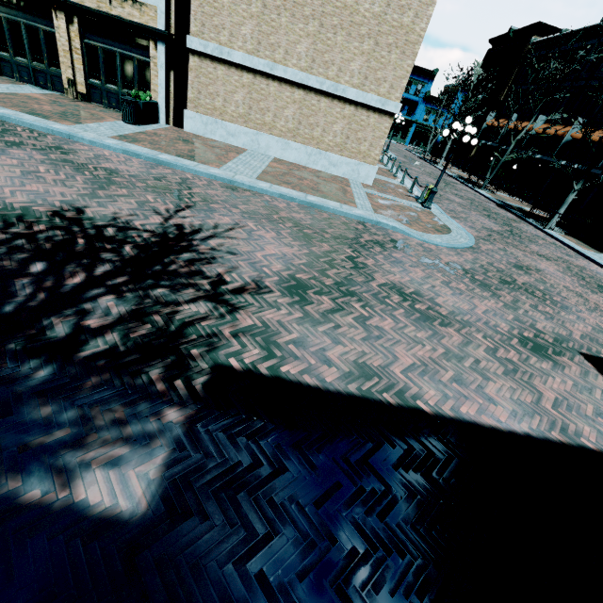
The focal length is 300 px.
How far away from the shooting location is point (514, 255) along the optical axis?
11.6m

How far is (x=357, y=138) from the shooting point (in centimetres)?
1403

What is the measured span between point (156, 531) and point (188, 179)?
8974 mm

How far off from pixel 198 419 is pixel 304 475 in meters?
1.19

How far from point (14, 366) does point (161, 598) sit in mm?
2568

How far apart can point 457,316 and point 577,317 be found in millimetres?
4351

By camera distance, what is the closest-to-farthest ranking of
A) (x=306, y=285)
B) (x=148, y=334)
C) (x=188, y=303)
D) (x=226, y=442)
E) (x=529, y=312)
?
1. (x=226, y=442)
2. (x=148, y=334)
3. (x=188, y=303)
4. (x=306, y=285)
5. (x=529, y=312)

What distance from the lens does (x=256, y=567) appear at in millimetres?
2258

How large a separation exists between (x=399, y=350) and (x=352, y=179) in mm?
12211

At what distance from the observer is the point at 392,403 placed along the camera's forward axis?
154 inches

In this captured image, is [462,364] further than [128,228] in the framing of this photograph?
No

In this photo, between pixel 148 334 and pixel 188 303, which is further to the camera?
pixel 188 303

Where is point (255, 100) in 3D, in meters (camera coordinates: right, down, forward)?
(-2.04, -8.98, 13.46)

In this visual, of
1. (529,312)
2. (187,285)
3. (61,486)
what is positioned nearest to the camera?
(61,486)

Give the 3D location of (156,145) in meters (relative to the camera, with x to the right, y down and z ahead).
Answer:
(-5.18, -5.58, 10.80)

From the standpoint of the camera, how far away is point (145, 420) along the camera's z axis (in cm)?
293

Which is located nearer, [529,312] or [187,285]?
[187,285]

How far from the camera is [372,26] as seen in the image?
11.9 meters

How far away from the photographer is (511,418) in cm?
425

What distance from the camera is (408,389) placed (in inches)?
165

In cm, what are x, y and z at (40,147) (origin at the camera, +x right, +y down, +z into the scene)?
(-700, -414, 810)

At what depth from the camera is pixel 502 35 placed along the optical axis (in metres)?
37.9

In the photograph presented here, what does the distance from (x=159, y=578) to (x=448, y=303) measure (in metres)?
6.54
